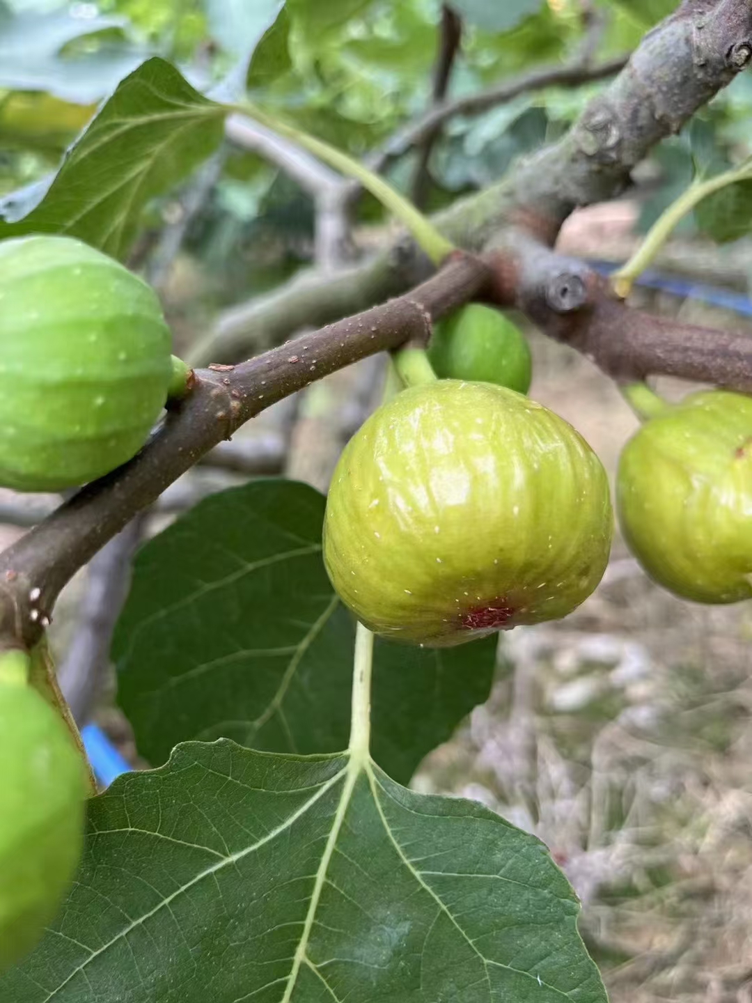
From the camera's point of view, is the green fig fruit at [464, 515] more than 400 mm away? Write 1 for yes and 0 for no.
0
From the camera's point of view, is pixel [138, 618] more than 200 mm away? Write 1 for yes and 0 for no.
1
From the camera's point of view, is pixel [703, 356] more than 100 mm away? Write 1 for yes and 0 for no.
1
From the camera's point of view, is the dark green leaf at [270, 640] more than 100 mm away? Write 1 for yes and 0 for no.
1
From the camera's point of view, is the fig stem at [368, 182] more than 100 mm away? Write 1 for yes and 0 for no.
1
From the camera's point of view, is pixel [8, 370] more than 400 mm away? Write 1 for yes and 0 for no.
0
